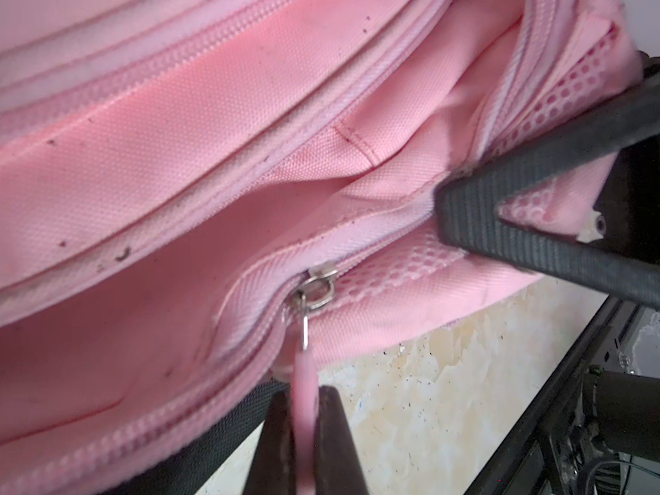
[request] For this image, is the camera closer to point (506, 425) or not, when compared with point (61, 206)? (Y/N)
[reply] N
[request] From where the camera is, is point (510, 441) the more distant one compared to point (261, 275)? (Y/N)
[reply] Y
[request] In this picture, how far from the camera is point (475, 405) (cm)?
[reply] 28.9 cm
